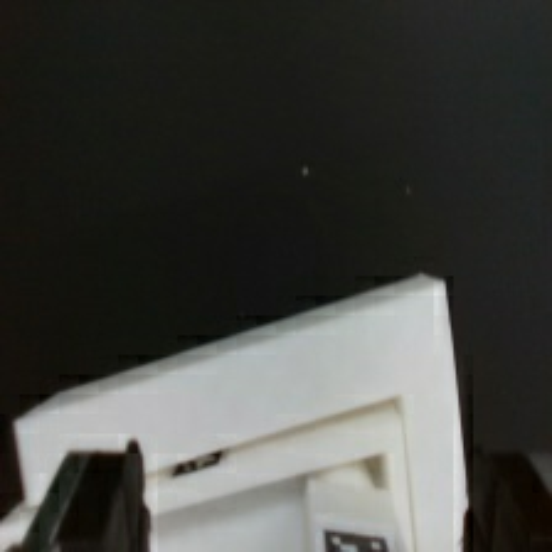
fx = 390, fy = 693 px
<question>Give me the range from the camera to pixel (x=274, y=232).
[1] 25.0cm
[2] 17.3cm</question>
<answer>2</answer>
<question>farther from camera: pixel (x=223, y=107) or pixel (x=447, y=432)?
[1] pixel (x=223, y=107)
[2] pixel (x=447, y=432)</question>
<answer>1</answer>
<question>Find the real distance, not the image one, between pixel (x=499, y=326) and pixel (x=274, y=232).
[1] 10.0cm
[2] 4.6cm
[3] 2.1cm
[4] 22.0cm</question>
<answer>1</answer>
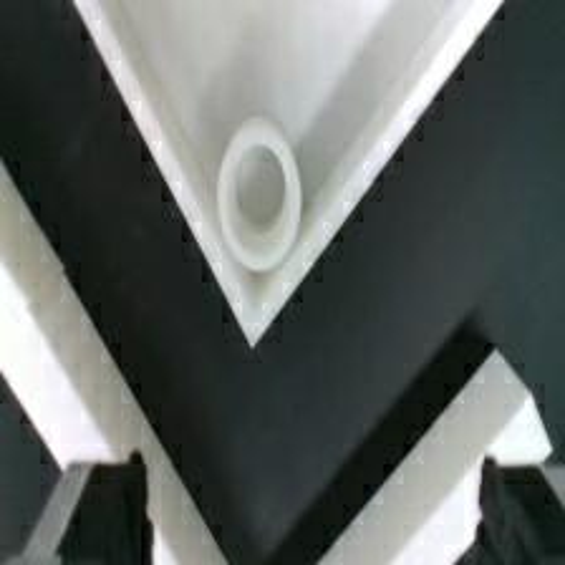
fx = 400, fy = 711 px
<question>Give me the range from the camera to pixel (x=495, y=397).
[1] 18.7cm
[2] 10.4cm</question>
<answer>1</answer>
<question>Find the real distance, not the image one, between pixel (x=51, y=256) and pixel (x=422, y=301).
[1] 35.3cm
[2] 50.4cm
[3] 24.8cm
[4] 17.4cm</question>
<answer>4</answer>
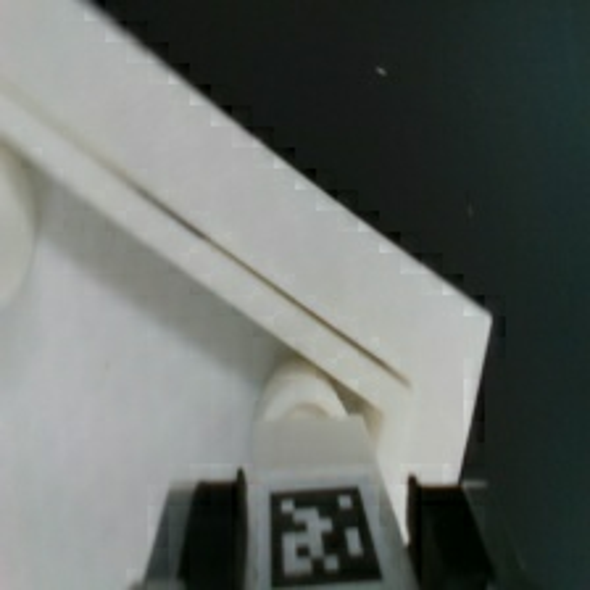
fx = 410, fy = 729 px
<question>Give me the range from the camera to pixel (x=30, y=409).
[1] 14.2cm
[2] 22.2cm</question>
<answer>1</answer>
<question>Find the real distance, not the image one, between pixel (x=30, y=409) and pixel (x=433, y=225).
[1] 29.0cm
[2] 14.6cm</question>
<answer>2</answer>
